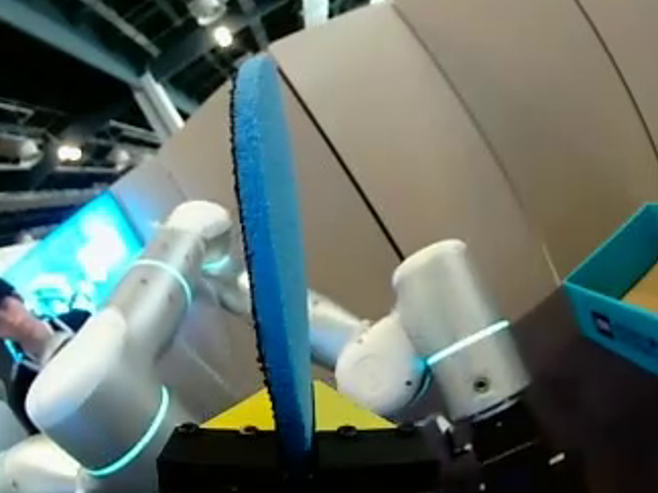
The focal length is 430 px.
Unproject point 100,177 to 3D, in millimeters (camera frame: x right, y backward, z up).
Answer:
(-3830, -6401, 1140)

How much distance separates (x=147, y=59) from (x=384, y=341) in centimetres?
678.6

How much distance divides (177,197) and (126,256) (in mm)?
398

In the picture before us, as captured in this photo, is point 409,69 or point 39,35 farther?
point 39,35

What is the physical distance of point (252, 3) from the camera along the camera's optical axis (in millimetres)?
5617

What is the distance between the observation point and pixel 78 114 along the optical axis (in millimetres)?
5367

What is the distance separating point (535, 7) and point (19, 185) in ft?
21.172

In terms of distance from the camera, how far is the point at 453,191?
71.66 inches

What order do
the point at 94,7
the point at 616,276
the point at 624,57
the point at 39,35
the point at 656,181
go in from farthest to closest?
1. the point at 94,7
2. the point at 39,35
3. the point at 656,181
4. the point at 624,57
5. the point at 616,276

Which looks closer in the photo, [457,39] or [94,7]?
[457,39]

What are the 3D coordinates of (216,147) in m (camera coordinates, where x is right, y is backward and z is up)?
(-0.505, -1.843, 0.447)

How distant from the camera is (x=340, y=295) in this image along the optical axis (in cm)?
187.1

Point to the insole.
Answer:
(271, 278)

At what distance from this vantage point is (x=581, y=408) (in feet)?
1.997

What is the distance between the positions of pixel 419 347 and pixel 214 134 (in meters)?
1.640

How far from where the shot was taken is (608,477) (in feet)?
1.477

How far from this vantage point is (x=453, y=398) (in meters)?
0.409

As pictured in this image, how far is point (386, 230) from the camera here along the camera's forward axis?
1696 mm
